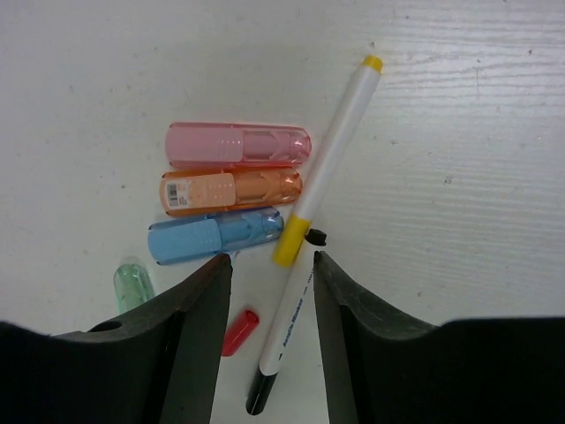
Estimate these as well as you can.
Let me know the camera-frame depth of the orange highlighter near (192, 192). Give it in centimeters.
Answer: Looks like 20.3cm.
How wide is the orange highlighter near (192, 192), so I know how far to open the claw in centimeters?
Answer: I'd estimate 2.3cm.
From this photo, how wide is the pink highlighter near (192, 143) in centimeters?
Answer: It's about 2.4cm across.
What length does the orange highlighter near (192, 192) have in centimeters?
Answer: About 8.5cm.
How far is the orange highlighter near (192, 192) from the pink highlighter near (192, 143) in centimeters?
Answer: The distance is about 2.8cm.
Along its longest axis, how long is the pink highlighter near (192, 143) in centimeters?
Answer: It comes to about 8.4cm.
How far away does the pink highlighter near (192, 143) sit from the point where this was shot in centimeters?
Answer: Approximately 19.9cm.
